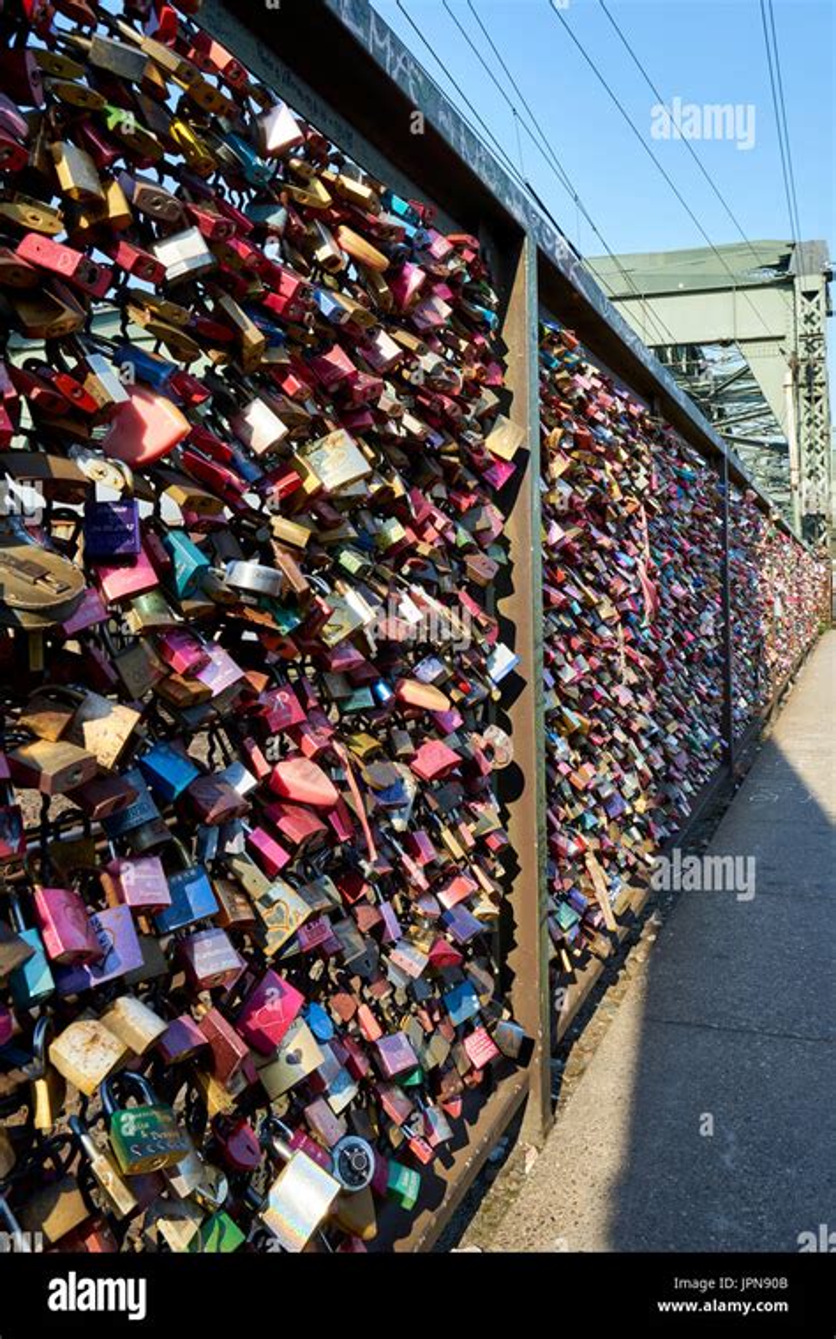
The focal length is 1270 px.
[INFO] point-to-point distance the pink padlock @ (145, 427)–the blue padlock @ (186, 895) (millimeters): 256
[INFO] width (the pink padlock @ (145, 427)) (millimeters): 44
